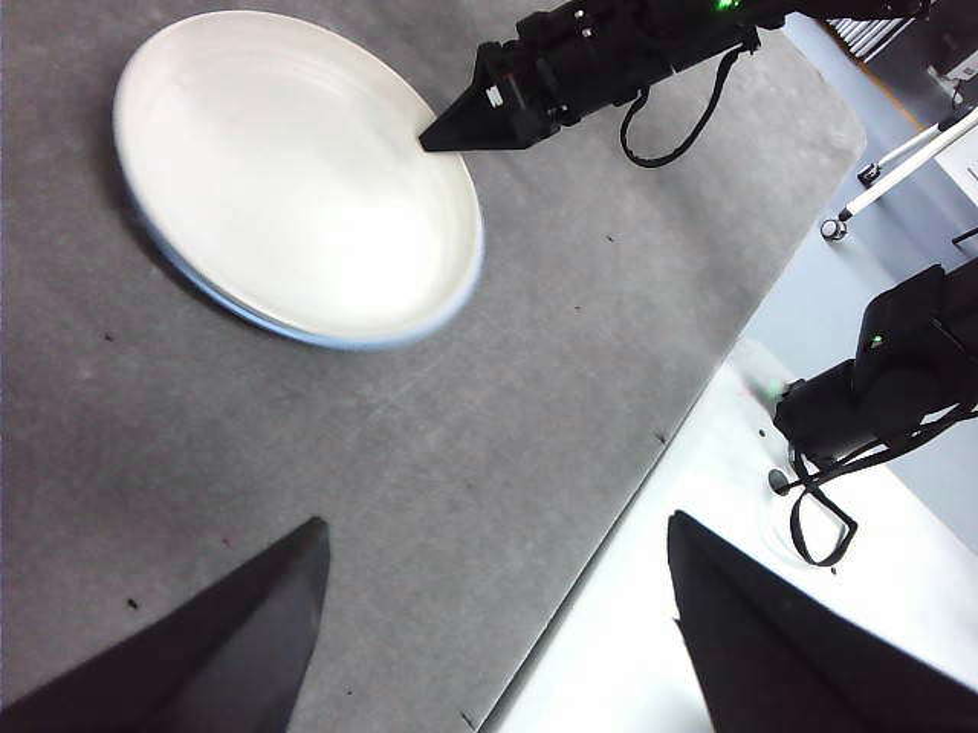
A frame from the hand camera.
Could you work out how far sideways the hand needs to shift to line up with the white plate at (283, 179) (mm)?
Left by 127 mm.

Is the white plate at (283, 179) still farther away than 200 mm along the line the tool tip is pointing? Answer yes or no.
Yes.

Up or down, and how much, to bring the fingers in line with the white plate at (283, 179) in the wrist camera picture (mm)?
Up by 32 mm.

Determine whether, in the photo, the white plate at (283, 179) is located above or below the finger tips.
Above.

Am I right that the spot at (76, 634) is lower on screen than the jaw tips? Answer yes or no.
Yes.

